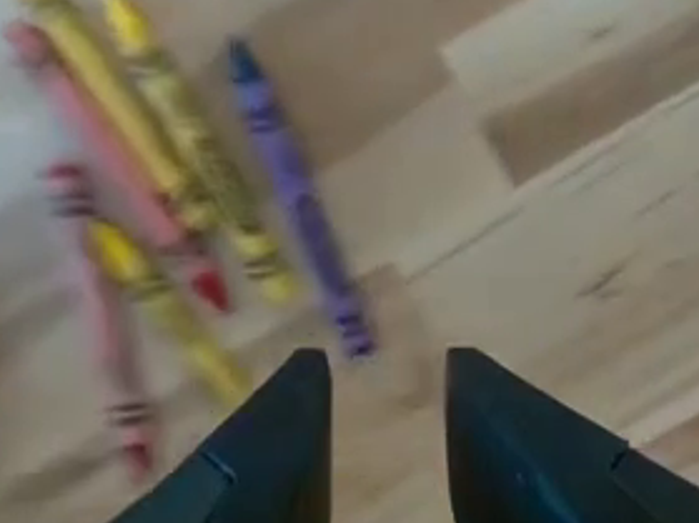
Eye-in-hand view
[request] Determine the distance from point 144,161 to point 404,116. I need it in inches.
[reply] 2.8 in.
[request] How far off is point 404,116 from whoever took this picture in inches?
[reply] 8.7 in.
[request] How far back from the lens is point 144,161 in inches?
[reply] 8.4 in.
